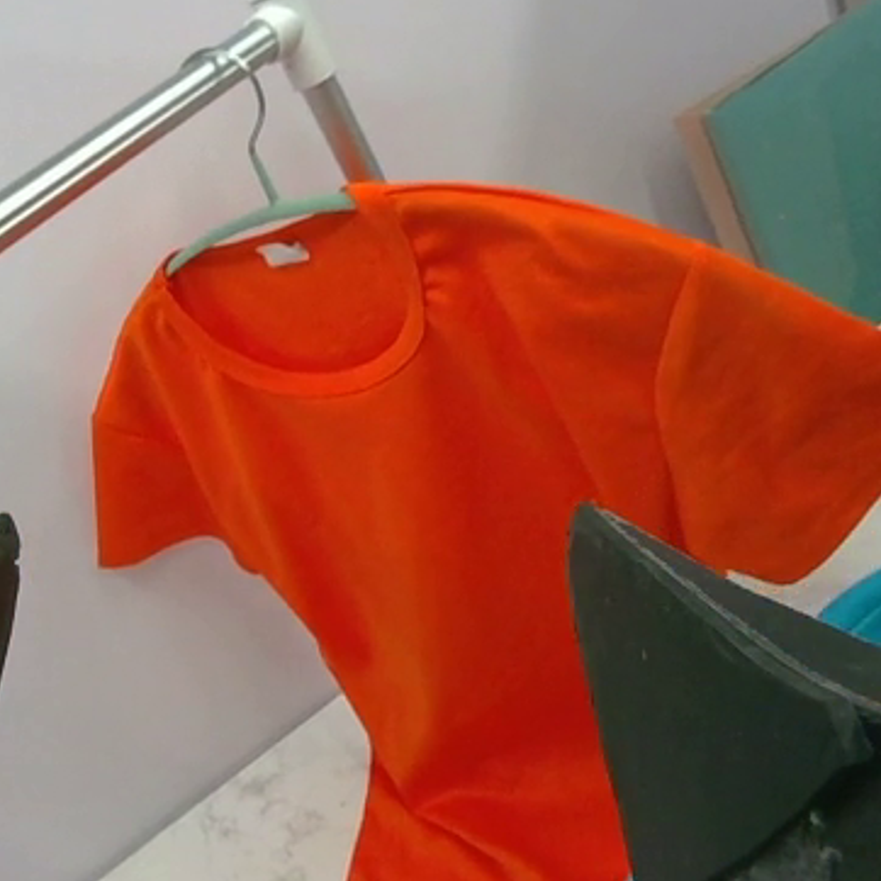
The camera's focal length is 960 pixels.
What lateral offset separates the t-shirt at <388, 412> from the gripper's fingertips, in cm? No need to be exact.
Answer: 5 centimeters right
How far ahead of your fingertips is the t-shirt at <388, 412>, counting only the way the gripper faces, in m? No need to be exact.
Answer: around 0.25 meters
